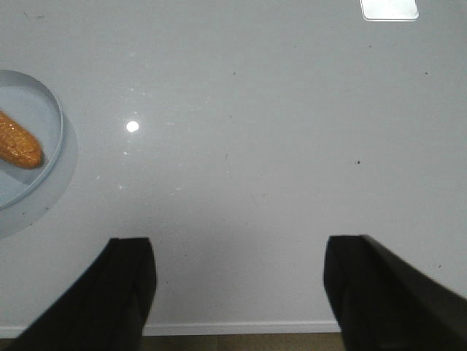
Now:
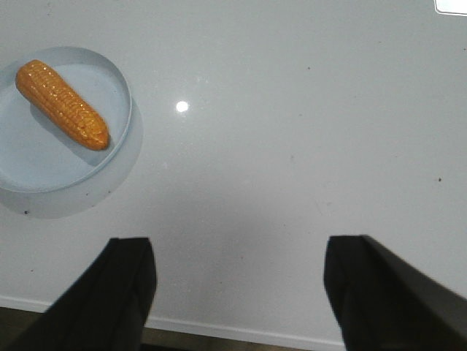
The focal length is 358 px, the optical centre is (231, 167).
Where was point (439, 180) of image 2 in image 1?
[357, 162]
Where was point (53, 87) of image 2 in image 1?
out of view
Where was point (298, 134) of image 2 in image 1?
[229, 134]
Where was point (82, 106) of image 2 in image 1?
[11, 126]
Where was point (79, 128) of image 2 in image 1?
[9, 147]
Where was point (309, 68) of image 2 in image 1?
[234, 73]
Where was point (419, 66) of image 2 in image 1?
[332, 64]
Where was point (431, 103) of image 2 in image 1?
[344, 96]
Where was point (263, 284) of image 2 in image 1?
[207, 277]
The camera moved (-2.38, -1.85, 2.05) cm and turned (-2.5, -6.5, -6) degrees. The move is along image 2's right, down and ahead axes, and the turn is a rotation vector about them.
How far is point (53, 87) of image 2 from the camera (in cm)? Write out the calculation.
Match in image 1: out of view, so can't triangulate
Depth by eye ~ 38.7 cm
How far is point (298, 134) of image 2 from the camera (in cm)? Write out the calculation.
Match in image 1: (229, 134)
Lens distortion: small
With the camera's turn undone = (229, 134) rotated by (2.5, 6.5, 6) degrees = (274, 120)
Parallax in x = 274 - 298 = -24 px
Pixels from centre = 274 - 231 = 43 px
Depth = (focal length * move right - pixels from centre * move ahead) / parallax = (358 * (-2.38) - 43 * 2.05) / (-24) = (-852.04 - 88.15) / (-24) = -940.19 / (-24) = 39.2 cm
